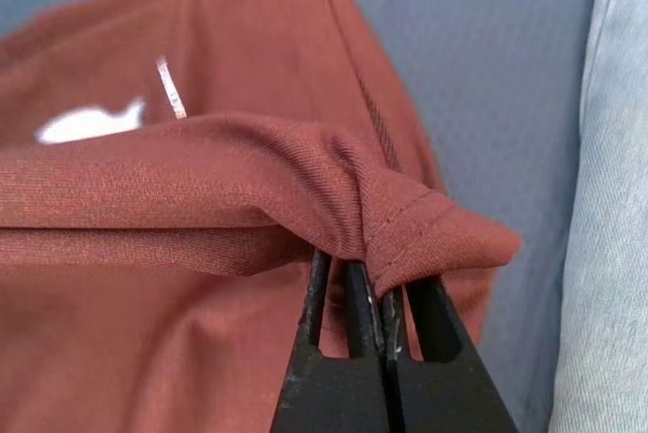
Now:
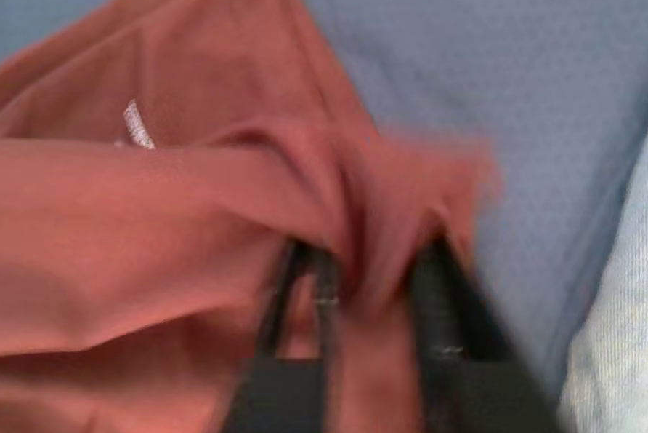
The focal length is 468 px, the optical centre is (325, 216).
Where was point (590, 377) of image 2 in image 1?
out of view
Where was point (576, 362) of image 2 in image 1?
out of view
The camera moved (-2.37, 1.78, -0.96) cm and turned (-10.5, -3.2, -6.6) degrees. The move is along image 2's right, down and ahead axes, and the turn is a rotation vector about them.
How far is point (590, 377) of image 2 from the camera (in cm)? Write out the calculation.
Same point in image 1: out of view, so can't triangulate
Depth ≈ 19.2 cm
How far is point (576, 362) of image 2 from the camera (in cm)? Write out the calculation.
Same point in image 1: out of view, so can't triangulate
Depth ≈ 19.7 cm
